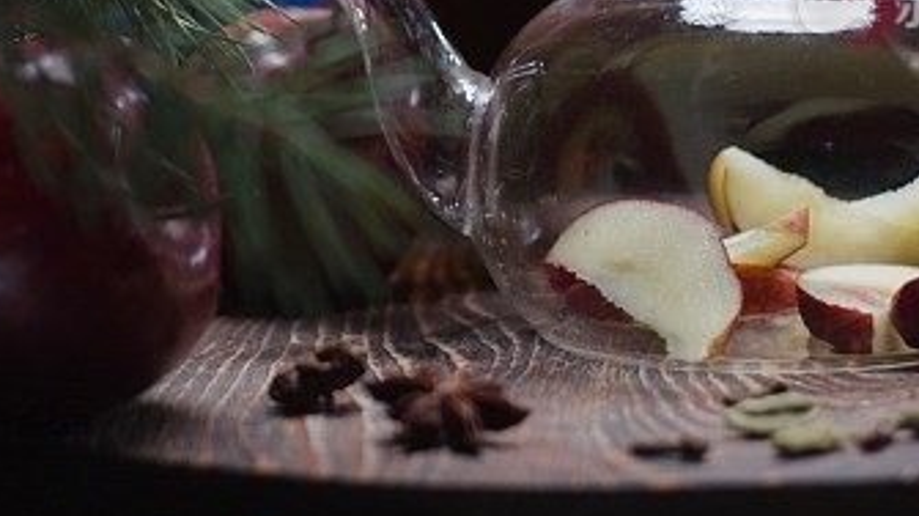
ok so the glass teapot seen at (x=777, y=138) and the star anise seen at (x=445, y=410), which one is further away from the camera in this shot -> The glass teapot
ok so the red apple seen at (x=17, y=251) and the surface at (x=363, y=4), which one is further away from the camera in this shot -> The surface at (x=363, y=4)
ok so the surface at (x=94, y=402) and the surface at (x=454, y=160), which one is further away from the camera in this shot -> The surface at (x=454, y=160)
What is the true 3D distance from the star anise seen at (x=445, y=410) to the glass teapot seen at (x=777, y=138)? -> 13.9 centimetres
